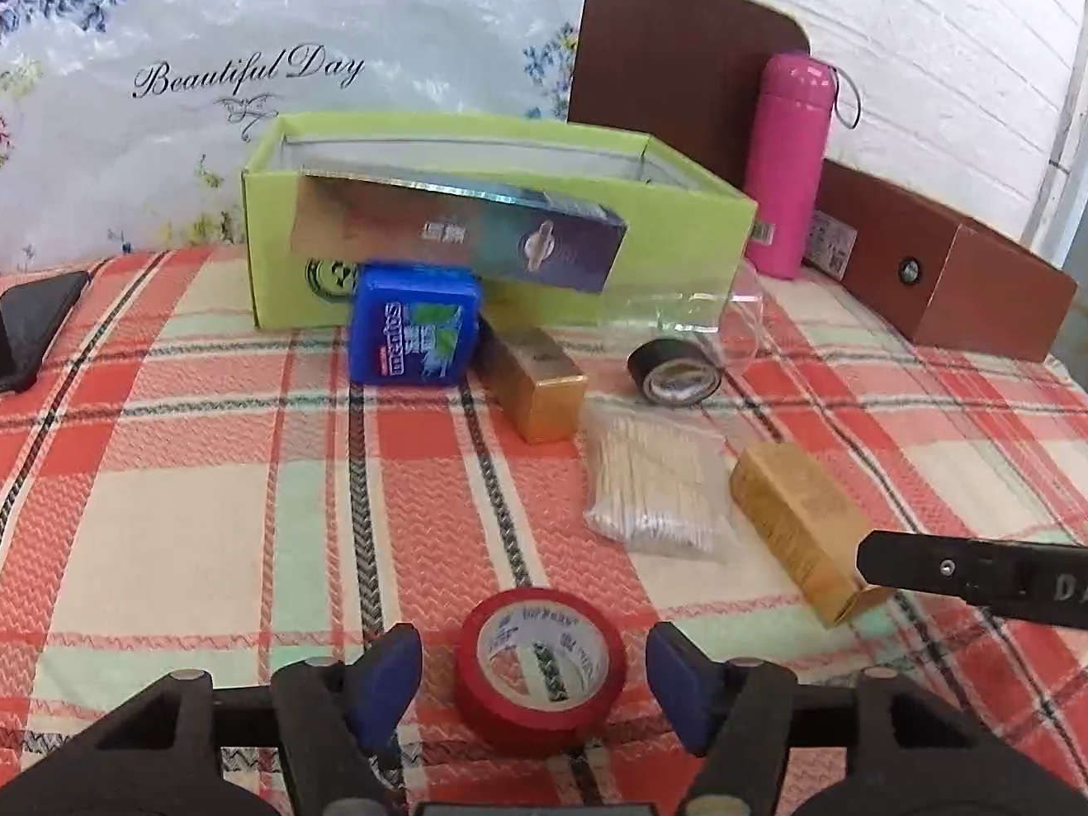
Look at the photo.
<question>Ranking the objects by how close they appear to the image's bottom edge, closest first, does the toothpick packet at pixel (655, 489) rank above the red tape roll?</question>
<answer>No.</answer>
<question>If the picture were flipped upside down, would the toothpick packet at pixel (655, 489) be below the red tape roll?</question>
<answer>Yes.</answer>
